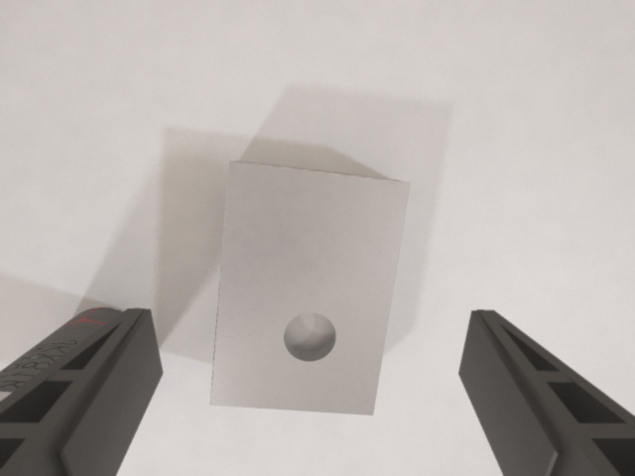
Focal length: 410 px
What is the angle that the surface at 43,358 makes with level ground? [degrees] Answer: 90
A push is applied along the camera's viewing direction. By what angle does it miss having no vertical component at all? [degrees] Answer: 78
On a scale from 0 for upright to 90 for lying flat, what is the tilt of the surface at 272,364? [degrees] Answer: 90
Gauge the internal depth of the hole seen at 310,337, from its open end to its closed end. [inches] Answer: 0.6
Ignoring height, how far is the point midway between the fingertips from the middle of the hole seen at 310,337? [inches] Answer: 3.0
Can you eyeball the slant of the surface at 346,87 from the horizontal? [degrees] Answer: 0
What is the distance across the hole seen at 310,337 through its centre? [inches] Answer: 1.4
